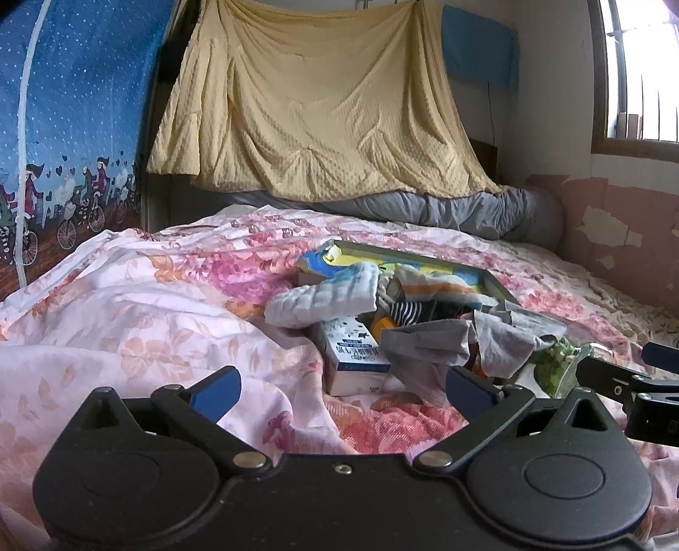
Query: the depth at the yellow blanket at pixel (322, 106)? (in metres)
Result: Approximately 1.414 m.
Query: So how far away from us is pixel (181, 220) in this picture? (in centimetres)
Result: I'd say 145.3 cm.
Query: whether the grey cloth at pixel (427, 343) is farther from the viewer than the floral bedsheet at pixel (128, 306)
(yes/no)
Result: yes
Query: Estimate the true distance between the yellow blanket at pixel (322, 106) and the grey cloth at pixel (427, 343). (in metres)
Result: approx 1.520 m
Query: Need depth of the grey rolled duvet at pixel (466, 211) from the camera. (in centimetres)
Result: That's 126.9 cm.
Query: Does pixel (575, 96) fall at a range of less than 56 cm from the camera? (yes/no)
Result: no
